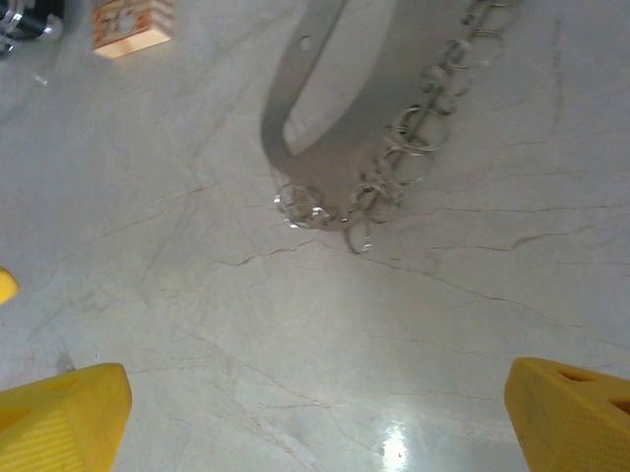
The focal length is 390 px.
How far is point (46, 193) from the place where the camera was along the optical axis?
1.025 ft

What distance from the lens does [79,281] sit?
295 millimetres

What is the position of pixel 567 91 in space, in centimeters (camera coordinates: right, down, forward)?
(9.9, -5.6, 14.7)

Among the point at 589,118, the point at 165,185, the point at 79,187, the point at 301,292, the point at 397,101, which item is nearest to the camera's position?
the point at 589,118

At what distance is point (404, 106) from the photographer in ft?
0.578

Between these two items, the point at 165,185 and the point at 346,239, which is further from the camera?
the point at 165,185

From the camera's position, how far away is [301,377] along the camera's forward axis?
205 millimetres

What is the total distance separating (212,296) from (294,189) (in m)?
0.084

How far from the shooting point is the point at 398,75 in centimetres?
17.7

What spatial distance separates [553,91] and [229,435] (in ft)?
0.786

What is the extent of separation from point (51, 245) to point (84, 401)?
0.939 feet

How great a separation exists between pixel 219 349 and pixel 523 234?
0.174m

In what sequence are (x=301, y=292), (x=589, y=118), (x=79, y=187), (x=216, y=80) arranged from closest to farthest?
(x=589, y=118) < (x=301, y=292) < (x=216, y=80) < (x=79, y=187)

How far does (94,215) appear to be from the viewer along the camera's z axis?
284 mm

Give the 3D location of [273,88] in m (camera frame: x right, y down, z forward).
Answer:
(-0.020, -0.080, 0.208)

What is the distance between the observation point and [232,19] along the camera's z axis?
21.9 centimetres

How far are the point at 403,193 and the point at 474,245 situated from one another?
3.9 cm

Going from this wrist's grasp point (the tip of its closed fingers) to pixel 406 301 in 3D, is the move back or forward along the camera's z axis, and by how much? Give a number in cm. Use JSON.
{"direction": "forward", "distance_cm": 8.5}

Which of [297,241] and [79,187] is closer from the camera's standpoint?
[297,241]

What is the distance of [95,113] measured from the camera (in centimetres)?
27.9

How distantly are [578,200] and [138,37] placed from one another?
25.5 centimetres

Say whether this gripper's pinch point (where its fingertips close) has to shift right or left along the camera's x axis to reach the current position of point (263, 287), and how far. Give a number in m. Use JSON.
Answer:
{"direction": "left", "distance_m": 0.028}

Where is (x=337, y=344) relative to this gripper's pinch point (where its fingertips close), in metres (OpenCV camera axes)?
(0.012, 0.019, 0.102)

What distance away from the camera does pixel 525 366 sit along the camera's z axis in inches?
3.37

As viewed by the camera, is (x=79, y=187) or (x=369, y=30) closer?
(x=369, y=30)

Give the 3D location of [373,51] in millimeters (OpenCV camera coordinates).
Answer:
(30, -88, 182)

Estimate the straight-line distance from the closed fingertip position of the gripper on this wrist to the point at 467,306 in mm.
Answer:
99
